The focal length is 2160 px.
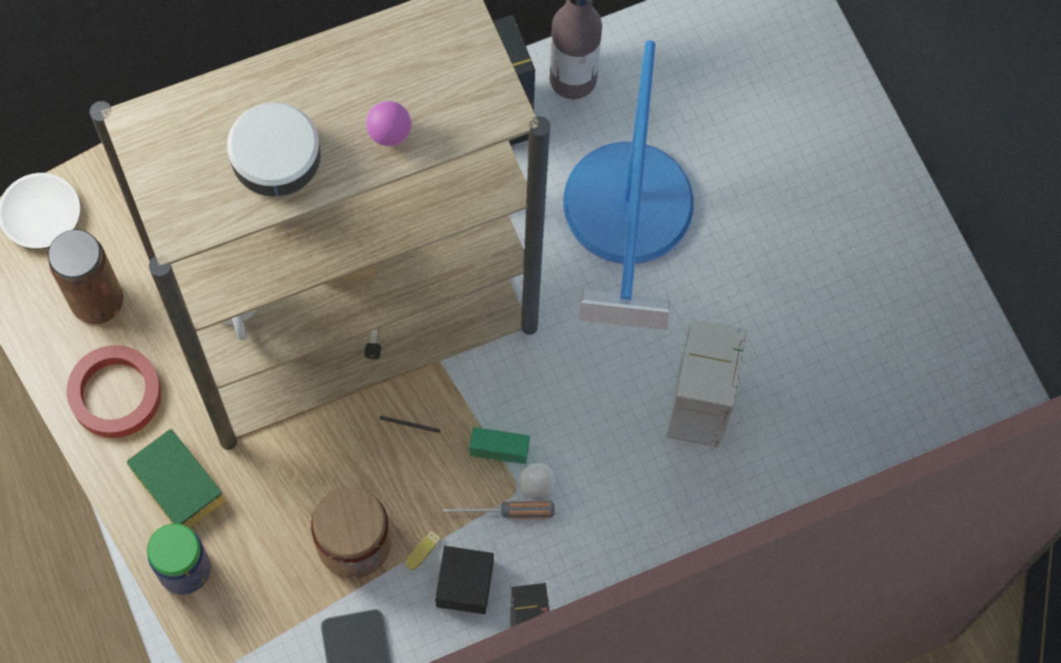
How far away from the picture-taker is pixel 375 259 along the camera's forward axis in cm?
220.4

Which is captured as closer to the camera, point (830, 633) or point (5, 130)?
point (830, 633)

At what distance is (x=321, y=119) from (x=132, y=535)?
66.9cm

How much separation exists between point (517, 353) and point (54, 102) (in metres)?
0.80

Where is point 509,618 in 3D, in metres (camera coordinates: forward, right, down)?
(2.463, -0.024, 0.328)

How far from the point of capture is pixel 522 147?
2.66m

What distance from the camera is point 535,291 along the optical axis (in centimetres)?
244.4

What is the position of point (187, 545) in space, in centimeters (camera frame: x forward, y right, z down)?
(238.4, -37.9, 23.7)

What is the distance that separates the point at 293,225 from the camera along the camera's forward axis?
221.5 cm

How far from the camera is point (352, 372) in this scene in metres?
2.55

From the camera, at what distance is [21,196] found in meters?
2.62

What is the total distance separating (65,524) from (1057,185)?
1.76 m

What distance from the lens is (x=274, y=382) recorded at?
8.355 ft

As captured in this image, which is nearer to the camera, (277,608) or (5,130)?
(277,608)

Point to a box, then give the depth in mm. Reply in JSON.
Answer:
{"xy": [464, 579], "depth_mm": 2435}

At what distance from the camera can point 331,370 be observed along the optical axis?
255.3cm

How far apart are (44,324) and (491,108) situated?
77.5 cm

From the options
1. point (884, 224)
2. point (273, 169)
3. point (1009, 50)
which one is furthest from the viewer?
point (884, 224)
